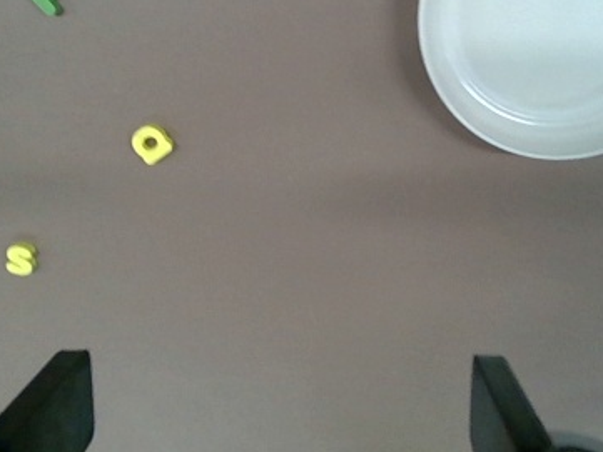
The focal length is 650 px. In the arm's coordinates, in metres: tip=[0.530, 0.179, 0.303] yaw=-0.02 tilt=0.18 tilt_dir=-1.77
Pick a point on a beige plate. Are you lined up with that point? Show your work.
Beige plate: pixel (577, 4)
Spot straight below the gripper: (323, 92)
Offset right in the image ~ 0.171 m
Offset up in the image ~ 0.062 m
Image right, in the arm's axes = (cos(yaw), sin(yaw)) = (cos(-0.02), sin(-0.02)) = (1.000, -0.020)
Image up, in the arm's axes = (-sin(yaw), cos(yaw)) = (0.020, 1.000)
Move = offset right * image right + offset up * image up = 0.171 * (1.000, -0.020) + 0.062 * (0.020, 1.000) = (0.172, 0.059) m
New position = tip + move = (0.530, 0.179) + (0.172, 0.059) = (0.702, 0.238) m
Length of the move = sqrt(0.172**2 + 0.059**2) = 0.182 m
Lined up (within 0.02 m)? 0.182 >= 0.02, so no
